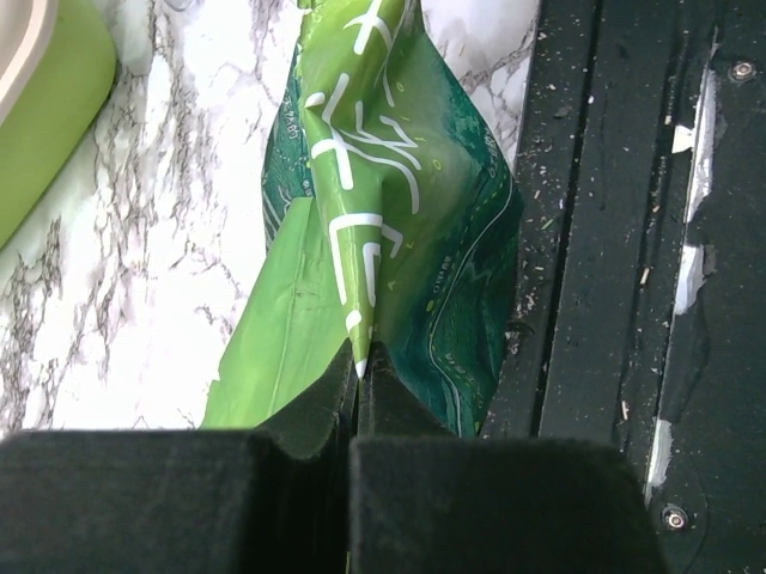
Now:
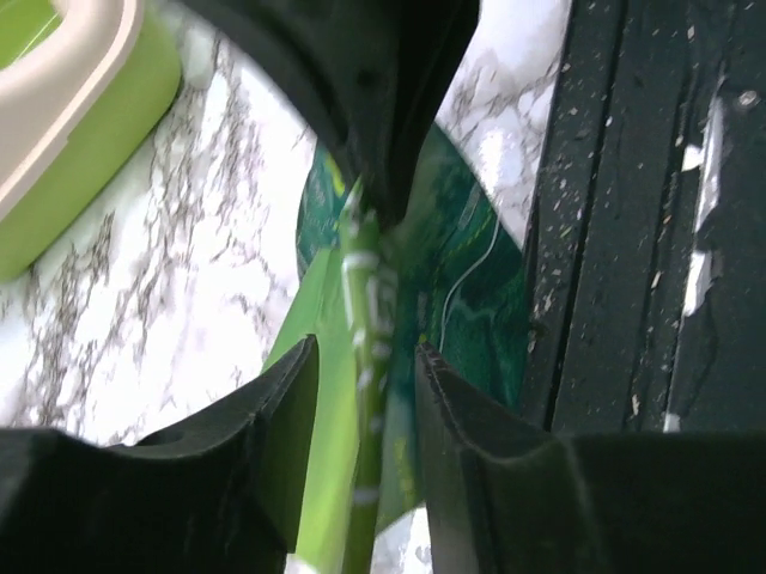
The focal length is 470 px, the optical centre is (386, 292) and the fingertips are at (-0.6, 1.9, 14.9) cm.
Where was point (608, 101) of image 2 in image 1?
[590, 75]
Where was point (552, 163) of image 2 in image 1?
[530, 146]
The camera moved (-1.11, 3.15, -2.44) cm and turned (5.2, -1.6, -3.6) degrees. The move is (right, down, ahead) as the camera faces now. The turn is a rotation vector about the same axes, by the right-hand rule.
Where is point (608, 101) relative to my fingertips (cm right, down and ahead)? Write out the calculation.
In image 1: (590, 75)
Lens distortion: small
With the camera's turn undone = (590, 75) rotated by (-5.2, 1.6, 3.6) degrees = (610, 136)
Disparity in y = 136 - 101 = 35 px
Pixels from centre = 136 - 292 = -156 px
Depth = (focal length · move down - pixels from centre · move ahead) / disparity = (470 · 3.15 - (-156) · (-2.44)) / 35 = (1480.5 - 380.64) / 35 = 1099.86 / 35 = 31.4 cm
Right of the camera ≈ 15.0 cm
Down from the camera ≈ -13.0 cm
Offset = (right, down, depth) - fingertips = (15.0, -13.0, 31.4) - (-0.6, 1.9, 14.9) = (15.6, -14.9, 16.5) cm
Between the fingers? no
